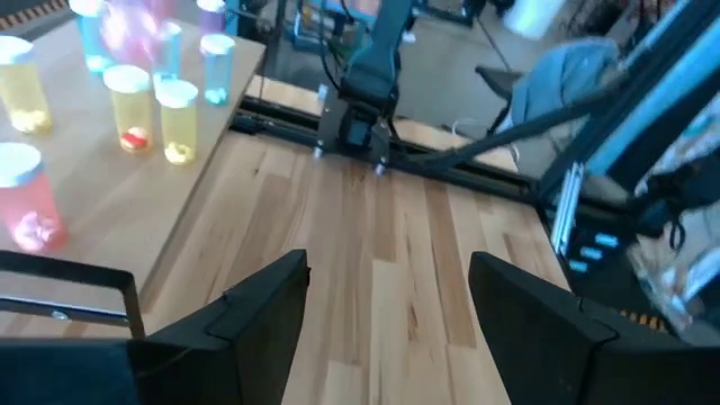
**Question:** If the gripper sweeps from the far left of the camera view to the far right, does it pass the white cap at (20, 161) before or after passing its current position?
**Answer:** Before

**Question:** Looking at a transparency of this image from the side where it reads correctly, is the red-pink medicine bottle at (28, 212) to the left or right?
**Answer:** Left

